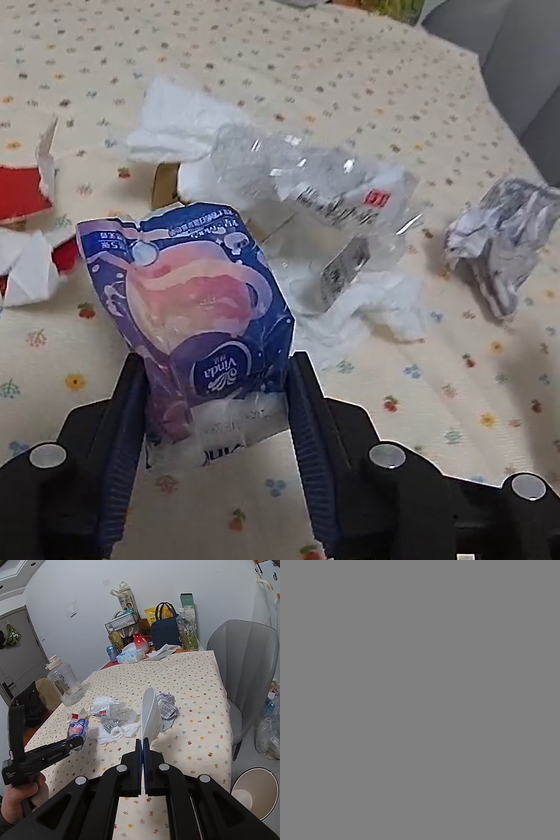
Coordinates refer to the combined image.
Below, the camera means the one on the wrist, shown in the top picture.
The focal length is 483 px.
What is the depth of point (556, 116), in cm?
59.9
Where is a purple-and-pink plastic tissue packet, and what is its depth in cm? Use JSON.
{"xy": [207, 324], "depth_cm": 12.1}
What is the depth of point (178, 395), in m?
0.113
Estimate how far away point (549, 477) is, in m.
0.165
